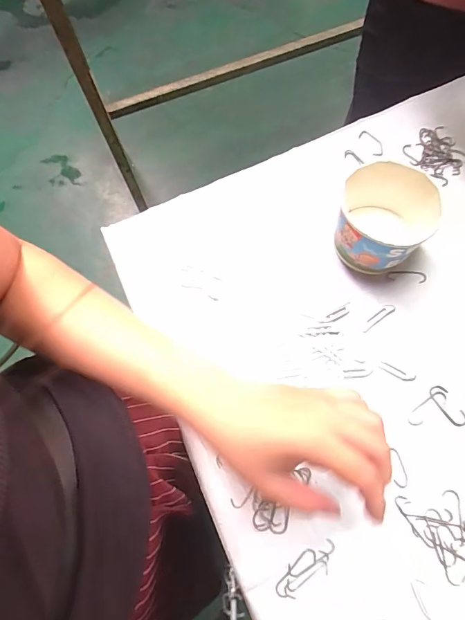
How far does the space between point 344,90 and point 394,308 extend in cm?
147.0

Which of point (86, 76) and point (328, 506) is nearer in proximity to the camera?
point (328, 506)

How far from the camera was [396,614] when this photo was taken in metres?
0.314

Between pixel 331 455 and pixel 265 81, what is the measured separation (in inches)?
63.40

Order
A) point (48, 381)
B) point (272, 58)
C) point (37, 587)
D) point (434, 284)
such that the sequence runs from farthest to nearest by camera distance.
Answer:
1. point (272, 58)
2. point (434, 284)
3. point (48, 381)
4. point (37, 587)

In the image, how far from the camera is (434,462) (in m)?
0.353

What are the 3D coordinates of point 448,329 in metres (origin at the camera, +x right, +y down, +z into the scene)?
(0.218, 0.020, 0.399)

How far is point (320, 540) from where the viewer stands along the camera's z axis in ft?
1.098

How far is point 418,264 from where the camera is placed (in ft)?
1.369

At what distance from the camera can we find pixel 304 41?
1.286 m

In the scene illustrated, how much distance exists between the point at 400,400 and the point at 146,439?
0.774ft

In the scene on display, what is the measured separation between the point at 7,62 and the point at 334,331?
2.147 metres

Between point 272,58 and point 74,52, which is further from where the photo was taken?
point 272,58

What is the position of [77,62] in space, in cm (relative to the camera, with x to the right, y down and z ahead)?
(-32.3, -51.5, 82.4)

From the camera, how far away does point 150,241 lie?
1.487ft

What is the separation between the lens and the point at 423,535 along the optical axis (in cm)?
33.3

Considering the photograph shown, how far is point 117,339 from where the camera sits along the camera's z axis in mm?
266

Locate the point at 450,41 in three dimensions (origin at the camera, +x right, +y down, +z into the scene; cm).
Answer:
(37.1, -45.6, 67.2)

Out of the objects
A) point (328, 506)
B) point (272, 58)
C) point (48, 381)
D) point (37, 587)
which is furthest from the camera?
point (272, 58)

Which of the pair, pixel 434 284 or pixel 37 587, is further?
pixel 434 284

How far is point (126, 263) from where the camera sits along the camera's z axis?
1.449ft

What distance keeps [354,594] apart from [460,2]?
0.827 meters

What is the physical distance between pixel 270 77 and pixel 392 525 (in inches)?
62.83
